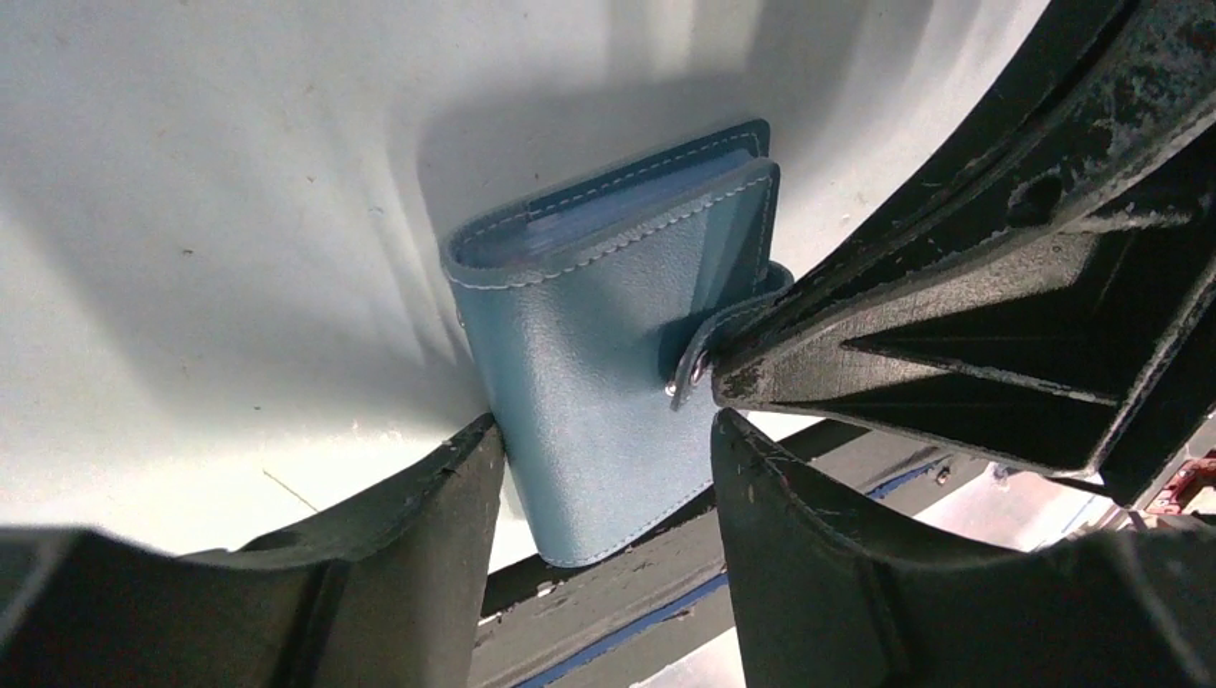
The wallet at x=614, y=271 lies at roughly 119 mm from the camera.
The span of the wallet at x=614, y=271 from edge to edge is 66 mm.
